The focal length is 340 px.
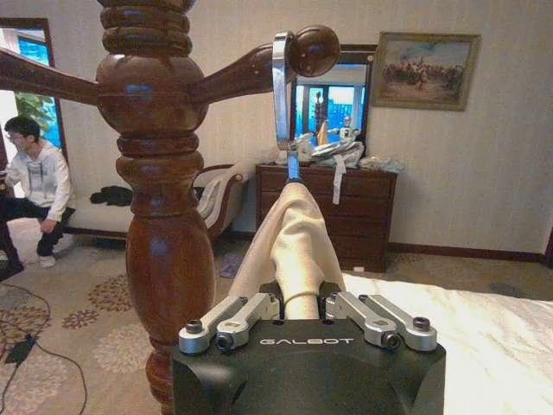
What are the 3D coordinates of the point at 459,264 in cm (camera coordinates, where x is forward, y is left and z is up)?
(324.2, -173.6, -50.6)

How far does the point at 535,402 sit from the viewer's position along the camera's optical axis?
0.908 metres

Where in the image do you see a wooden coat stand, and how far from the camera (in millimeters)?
(161, 208), 289 millimeters

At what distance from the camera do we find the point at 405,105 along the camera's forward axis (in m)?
3.089

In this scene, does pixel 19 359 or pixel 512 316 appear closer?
pixel 512 316

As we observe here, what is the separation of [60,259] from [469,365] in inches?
127.45

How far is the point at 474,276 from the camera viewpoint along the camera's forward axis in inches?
118.27

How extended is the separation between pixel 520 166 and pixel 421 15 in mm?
1635

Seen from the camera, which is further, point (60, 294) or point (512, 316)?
point (60, 294)

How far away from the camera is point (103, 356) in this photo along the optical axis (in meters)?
1.894

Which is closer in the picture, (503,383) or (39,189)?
(503,383)

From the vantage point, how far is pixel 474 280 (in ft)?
9.612

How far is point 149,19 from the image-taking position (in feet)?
0.813

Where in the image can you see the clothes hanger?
[282,95]

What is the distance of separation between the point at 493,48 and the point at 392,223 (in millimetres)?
1742

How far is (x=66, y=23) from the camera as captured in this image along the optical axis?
3.272 meters

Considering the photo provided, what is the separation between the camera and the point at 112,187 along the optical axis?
11.961ft

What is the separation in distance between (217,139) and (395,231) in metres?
2.009

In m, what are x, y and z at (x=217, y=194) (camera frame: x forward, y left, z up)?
(2.797, 0.497, 0.141)
